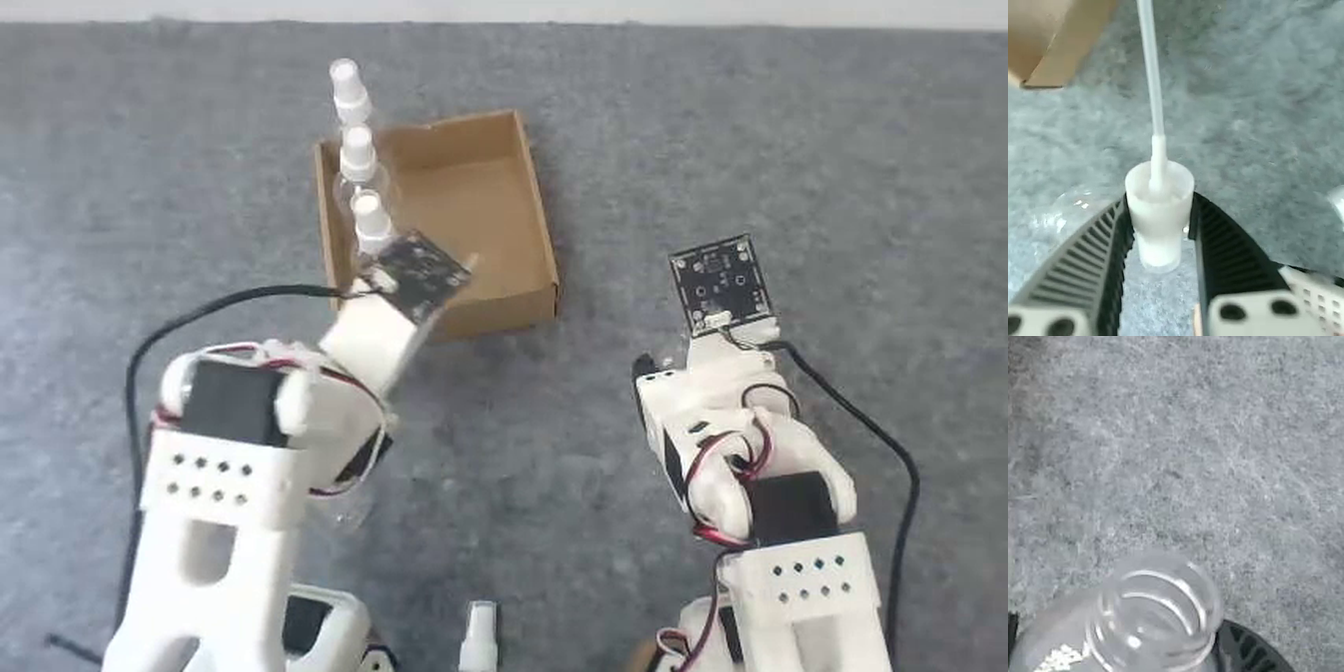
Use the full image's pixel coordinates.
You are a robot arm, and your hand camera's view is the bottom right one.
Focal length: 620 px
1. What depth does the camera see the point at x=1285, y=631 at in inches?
8.4 inches
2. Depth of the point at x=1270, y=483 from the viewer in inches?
9.2 inches
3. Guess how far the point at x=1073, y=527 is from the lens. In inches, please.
8.3 inches
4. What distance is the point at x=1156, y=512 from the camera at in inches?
8.7 inches
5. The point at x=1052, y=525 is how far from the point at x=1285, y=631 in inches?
3.4 inches
